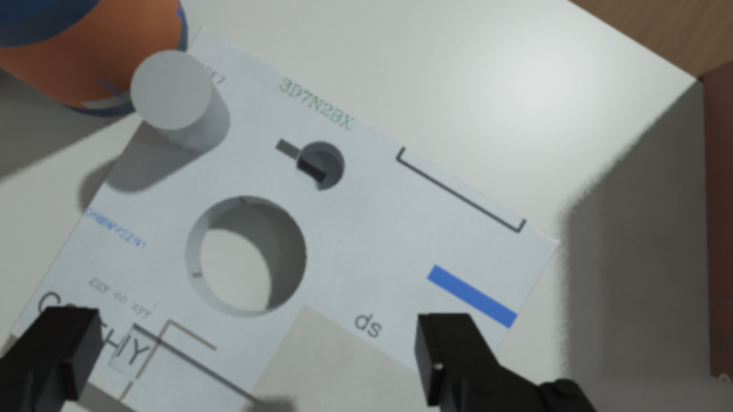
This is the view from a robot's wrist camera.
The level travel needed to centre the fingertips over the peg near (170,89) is 72 mm.
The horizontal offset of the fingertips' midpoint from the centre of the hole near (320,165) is 51 mm.
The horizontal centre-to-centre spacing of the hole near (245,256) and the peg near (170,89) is 52 mm.
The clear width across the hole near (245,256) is 44 mm.
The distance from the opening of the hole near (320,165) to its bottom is 22 mm.
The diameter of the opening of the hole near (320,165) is 18 mm.
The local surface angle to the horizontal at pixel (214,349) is 0 degrees.
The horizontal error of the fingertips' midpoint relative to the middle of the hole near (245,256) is 21 mm.
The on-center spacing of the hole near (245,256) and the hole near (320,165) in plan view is 42 mm.
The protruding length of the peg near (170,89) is 44 mm.
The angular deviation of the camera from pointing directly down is 6 degrees.
